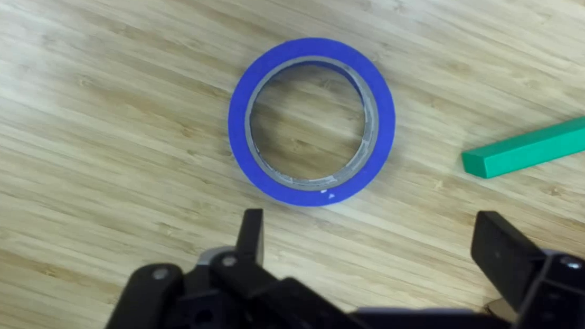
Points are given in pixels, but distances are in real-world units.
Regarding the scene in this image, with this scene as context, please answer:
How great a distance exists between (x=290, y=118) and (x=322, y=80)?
0.105 feet

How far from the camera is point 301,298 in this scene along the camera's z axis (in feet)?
0.30

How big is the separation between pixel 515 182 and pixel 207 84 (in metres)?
0.22

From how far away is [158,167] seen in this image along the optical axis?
0.26m

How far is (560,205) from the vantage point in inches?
10.84

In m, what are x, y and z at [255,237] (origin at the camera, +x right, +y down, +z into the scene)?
(-0.013, 0.025, 0.131)

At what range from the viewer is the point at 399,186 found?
268mm

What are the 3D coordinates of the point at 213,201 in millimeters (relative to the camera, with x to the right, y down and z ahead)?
(-54, 25, 264)

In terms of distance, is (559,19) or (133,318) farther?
(559,19)

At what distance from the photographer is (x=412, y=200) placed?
0.27 metres

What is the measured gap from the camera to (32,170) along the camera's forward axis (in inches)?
10.00

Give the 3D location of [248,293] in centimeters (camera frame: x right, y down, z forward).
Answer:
(-1.1, 3.2, 9.4)

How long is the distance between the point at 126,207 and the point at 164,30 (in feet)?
0.39

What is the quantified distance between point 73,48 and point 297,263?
20.1 centimetres

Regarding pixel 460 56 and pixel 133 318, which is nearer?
pixel 133 318

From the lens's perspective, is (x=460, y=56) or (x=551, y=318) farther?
(x=460, y=56)

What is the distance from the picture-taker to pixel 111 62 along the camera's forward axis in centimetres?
24.6

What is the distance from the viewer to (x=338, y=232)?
0.891 ft

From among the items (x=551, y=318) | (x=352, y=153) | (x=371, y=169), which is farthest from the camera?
(x=352, y=153)

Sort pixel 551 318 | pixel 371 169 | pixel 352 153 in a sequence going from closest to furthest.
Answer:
1. pixel 551 318
2. pixel 371 169
3. pixel 352 153

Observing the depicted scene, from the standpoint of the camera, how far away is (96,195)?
25.9 centimetres

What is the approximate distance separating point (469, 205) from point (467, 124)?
5.7 centimetres

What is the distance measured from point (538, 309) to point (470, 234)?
204mm
